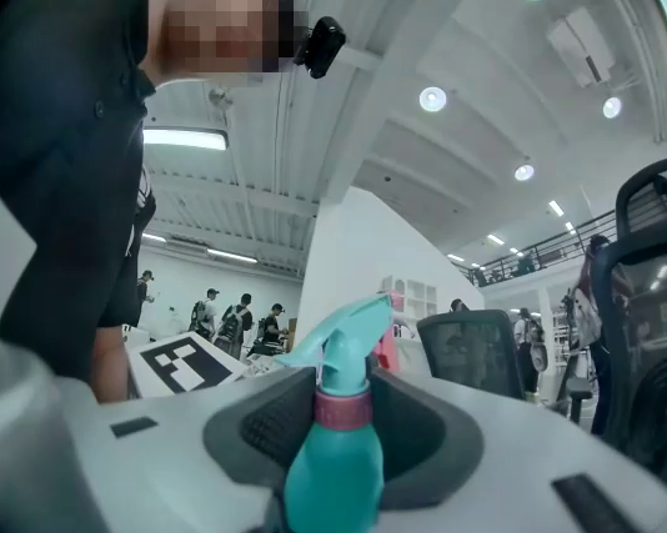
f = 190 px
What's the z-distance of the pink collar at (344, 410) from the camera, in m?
The z-distance from the camera to the pink collar at (344, 410) is 0.087m.
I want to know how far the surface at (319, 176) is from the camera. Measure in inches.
The surface at (319, 176) appears at a camera distance of 84.4in.
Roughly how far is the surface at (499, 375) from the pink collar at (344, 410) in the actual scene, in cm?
The surface at (499, 375) and the pink collar at (344, 410) sit about 62.4cm from each other.
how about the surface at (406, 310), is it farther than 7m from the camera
No.
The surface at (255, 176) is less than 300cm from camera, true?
Yes.
